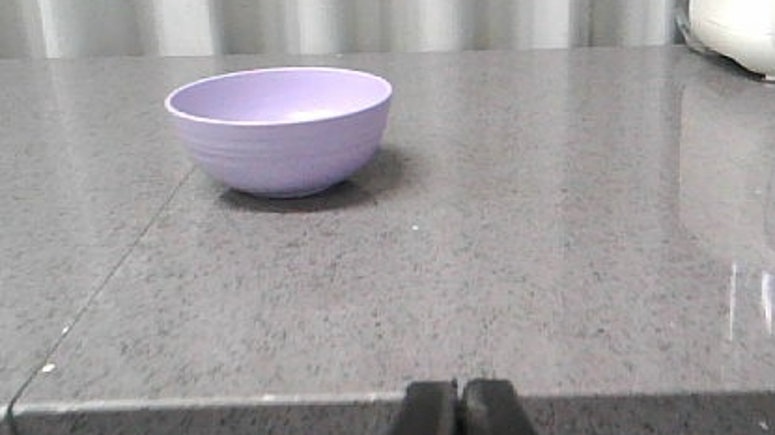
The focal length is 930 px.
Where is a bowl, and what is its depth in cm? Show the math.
Pixel: (273, 133)
Opposite edges: (178, 132), (381, 132)
Size in pixels = 381 - 178 = 203 px
Actual size ≈ 11.3 cm
Distance = focal length · actual size / size in pixels = 930 · 11.3 / 203 = 51.8 cm
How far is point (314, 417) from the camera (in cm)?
35.5
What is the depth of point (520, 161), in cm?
60.8
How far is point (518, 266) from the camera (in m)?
0.457
